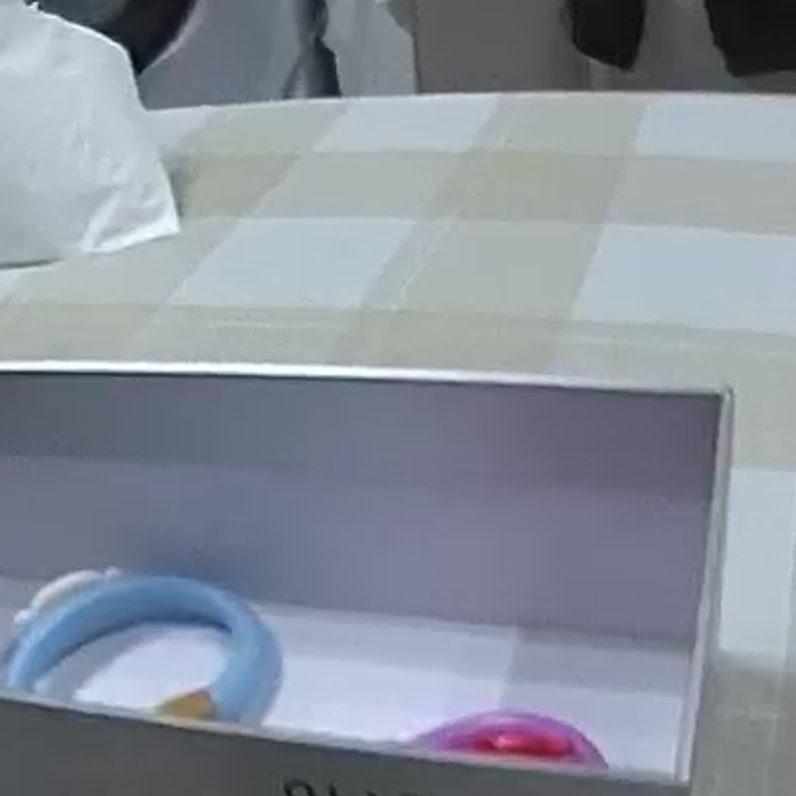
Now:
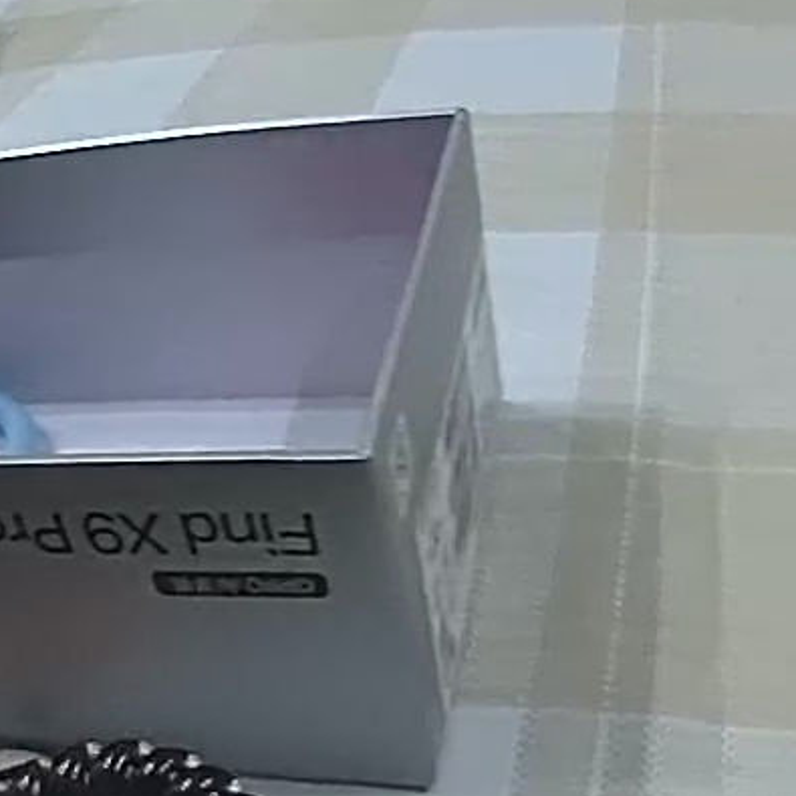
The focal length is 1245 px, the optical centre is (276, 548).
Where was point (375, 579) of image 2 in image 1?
out of view
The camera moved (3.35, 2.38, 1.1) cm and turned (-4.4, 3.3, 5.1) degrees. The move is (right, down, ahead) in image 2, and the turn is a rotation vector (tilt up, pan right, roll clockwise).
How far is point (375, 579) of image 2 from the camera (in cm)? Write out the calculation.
In image 1: out of view, so can't triangulate
Estimated depth ≈ 15.2 cm
